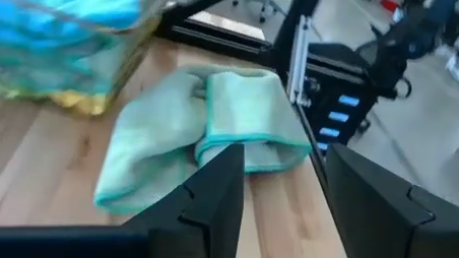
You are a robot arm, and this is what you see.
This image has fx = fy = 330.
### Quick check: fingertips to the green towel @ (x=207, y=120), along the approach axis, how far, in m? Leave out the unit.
0.219

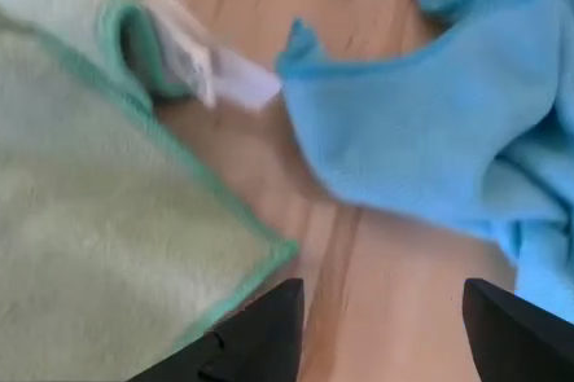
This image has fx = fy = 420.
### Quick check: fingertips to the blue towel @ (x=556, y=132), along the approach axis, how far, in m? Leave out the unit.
0.081

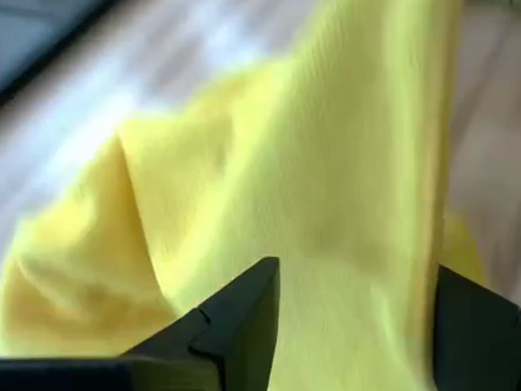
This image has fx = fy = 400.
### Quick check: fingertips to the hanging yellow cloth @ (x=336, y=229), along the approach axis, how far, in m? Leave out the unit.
0.034

